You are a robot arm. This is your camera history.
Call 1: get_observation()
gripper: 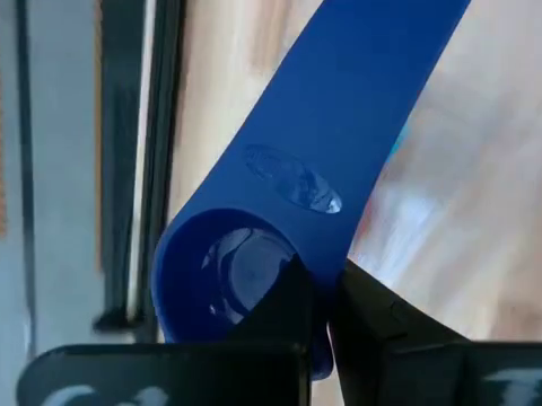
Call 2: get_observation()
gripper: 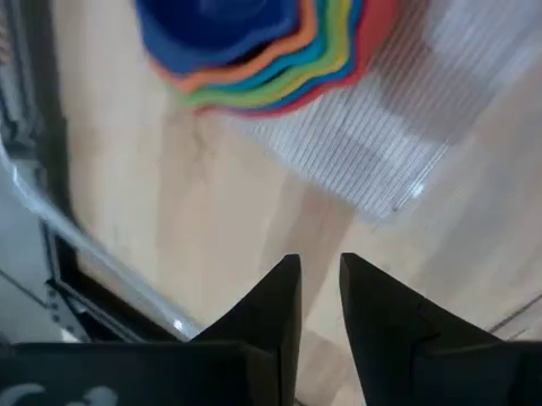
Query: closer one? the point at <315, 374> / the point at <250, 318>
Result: The point at <250, 318>
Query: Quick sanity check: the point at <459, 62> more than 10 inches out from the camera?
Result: No
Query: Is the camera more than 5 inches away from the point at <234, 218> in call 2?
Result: Yes
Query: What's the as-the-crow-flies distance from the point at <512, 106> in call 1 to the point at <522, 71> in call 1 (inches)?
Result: About 1.0 inches
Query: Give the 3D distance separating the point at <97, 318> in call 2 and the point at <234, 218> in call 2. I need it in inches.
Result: About 7.8 inches
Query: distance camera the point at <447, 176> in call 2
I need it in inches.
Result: About 6.1 inches
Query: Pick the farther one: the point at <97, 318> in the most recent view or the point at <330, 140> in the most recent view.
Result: The point at <97, 318> in the most recent view
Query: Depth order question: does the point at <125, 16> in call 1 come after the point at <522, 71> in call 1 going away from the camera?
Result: Yes
